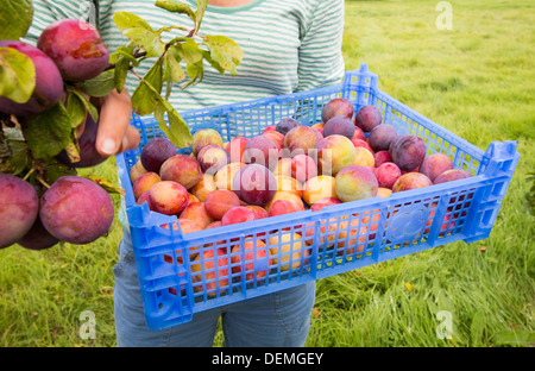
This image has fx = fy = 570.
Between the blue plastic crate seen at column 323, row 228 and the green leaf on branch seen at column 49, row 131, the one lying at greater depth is the blue plastic crate.
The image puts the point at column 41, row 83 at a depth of 42.3 centimetres.
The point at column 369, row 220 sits 66.7 centimetres from the camera.
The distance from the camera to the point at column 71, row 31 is 45.5 centimetres.
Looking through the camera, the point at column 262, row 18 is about 87.1 centimetres away.
